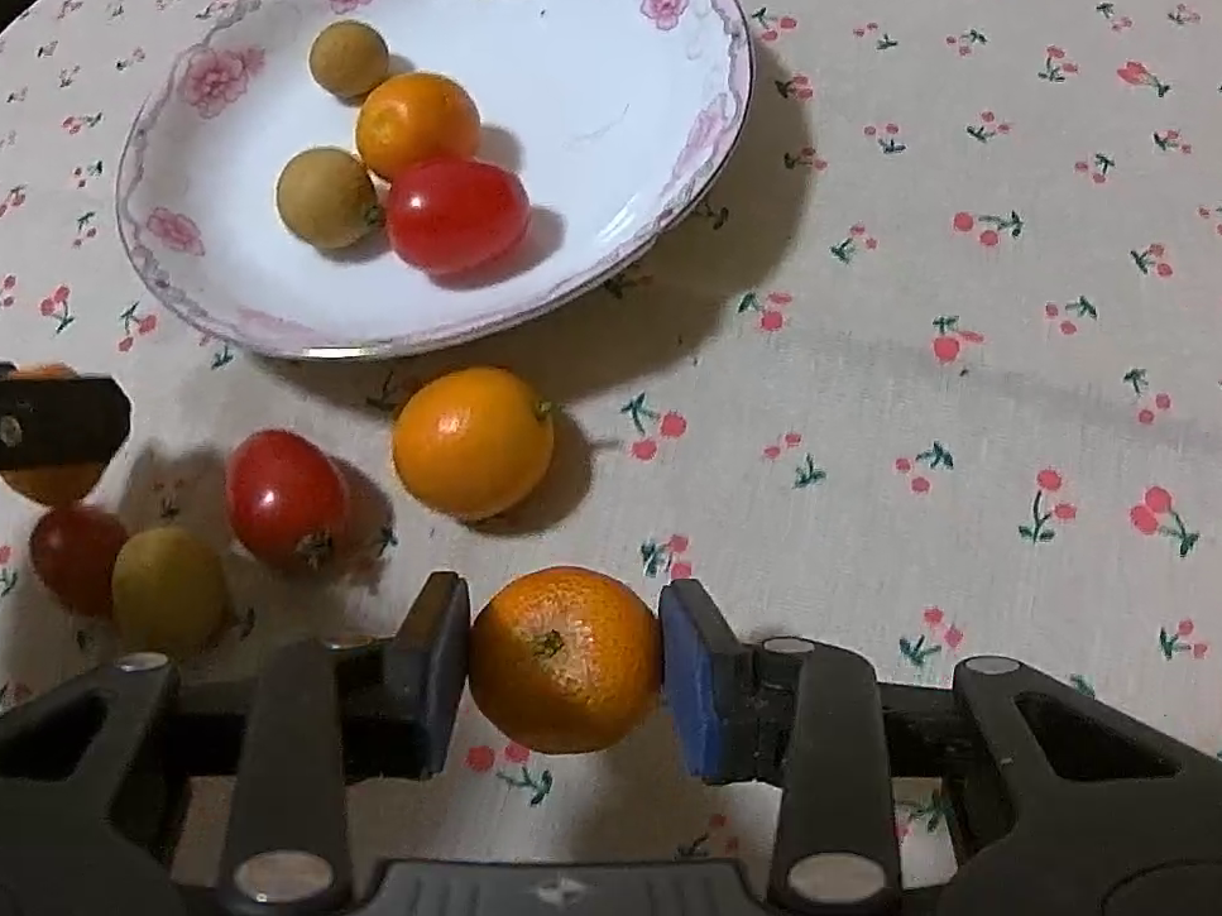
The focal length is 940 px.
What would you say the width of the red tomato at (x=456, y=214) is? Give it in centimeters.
3.6 centimeters

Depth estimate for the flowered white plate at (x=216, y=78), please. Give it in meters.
0.287 meters

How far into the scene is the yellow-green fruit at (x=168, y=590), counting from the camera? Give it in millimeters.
199 millimeters

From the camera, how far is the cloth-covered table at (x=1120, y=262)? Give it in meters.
0.217 meters

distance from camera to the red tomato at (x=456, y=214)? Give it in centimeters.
22.7 centimeters

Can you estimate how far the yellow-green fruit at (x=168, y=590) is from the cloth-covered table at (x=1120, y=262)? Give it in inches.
9.9 inches

